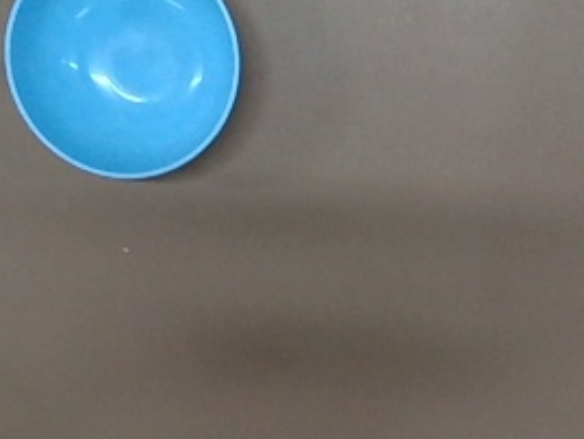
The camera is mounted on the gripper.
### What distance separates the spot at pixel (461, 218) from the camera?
Approximately 54.4 cm

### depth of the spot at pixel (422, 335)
Approximately 56.2 cm

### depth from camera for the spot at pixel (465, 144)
Approximately 53.5 cm

